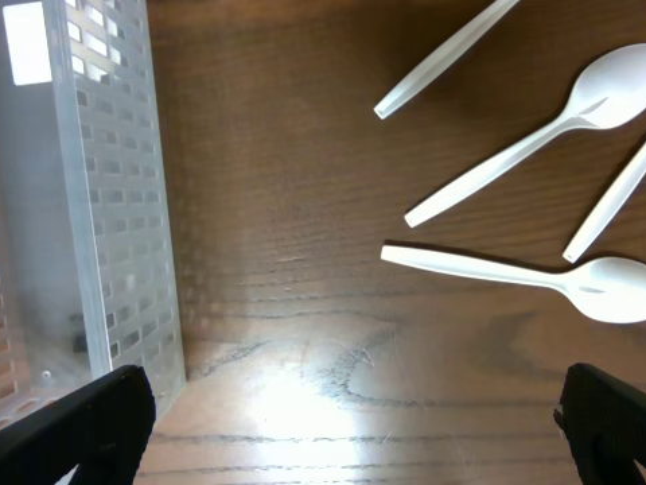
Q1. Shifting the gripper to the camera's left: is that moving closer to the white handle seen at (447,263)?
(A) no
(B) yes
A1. (A)

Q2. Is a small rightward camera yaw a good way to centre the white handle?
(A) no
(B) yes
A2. (B)

